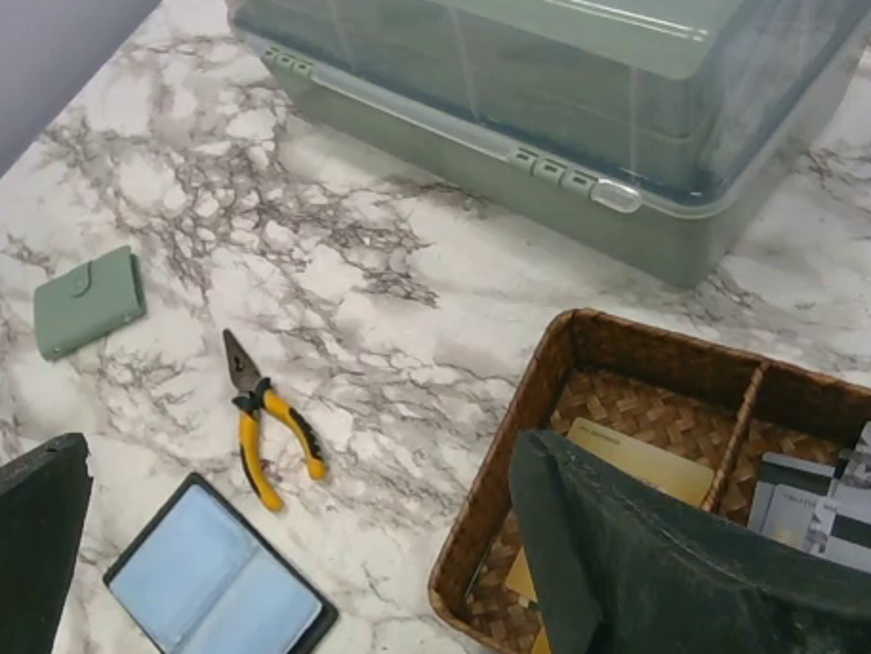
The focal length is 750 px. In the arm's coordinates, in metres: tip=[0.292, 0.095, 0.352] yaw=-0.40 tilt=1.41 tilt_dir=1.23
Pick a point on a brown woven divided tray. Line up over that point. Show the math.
Brown woven divided tray: pixel (711, 403)
Spot straight below the gripper: (510, 644)
Error right in the image ≈ 0.128 m
Error up in the image ≈ 0.138 m
Image right, in the arm's axes = (cos(yaw), sin(yaw)) = (cos(-0.40), sin(-0.40)) = (0.921, -0.389)
Image up, in the arm's axes = (-sin(yaw), cos(yaw)) = (0.389, 0.921)
Move = error right × image right + error up × image up = 0.128 × (0.921, -0.389) + 0.138 × (0.389, 0.921) = (0.172, 0.077) m
Goal = tip + move = (0.292, 0.095) + (0.172, 0.077) = (0.464, 0.172) m
Distance to move = √(0.172² + 0.077²) = 0.188 m
Lined up already (within 0.02 m)? 0.188 ≥ 0.02, so no
